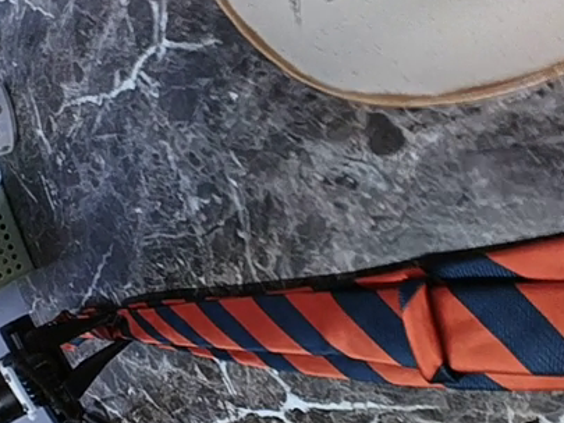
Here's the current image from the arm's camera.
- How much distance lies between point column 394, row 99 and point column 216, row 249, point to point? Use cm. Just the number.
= 16.4
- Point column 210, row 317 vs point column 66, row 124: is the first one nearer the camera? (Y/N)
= Y
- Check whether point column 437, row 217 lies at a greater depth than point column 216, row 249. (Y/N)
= N
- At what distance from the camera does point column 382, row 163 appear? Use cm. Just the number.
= 17.4
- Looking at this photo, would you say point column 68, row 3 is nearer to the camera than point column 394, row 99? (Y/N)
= N
